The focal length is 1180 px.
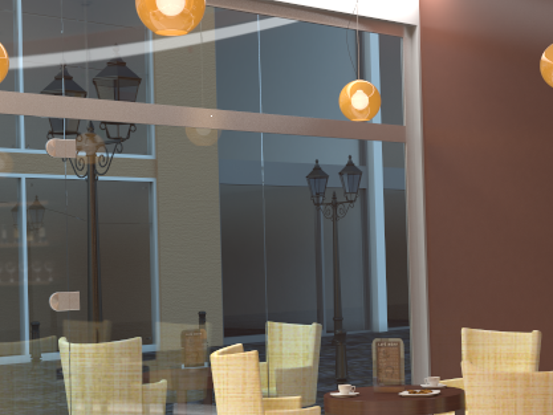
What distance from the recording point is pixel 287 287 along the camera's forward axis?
9.03m

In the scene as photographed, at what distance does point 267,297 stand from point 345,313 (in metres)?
0.80

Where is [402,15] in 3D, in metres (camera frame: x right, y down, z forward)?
(1.06, -1.62, 9.86)

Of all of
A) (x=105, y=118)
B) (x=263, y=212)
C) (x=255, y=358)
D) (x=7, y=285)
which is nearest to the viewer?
(x=255, y=358)

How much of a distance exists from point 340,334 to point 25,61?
3261mm

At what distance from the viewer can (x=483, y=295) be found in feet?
30.8

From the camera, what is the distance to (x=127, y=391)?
26.6ft

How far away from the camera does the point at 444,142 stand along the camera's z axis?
32.0ft

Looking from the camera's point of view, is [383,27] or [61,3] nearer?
[61,3]

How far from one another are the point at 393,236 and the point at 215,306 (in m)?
1.90

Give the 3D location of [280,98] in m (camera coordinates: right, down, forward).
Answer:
(0.04, -0.83, 9.09)

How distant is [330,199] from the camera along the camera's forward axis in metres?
9.36

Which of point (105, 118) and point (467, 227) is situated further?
point (467, 227)

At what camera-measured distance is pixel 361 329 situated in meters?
9.49

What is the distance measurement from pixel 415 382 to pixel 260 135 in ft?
8.36

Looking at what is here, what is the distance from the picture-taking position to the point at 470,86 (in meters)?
9.53

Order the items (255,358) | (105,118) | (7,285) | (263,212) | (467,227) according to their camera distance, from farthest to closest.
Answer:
(467,227)
(263,212)
(105,118)
(7,285)
(255,358)

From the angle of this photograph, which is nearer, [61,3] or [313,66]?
[61,3]

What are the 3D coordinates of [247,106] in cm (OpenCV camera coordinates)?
(-21, -75, 888)

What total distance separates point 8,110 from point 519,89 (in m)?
3.88

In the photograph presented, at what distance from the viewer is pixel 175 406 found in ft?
27.3

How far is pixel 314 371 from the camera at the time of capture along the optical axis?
9.15 meters

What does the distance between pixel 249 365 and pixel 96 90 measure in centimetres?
247
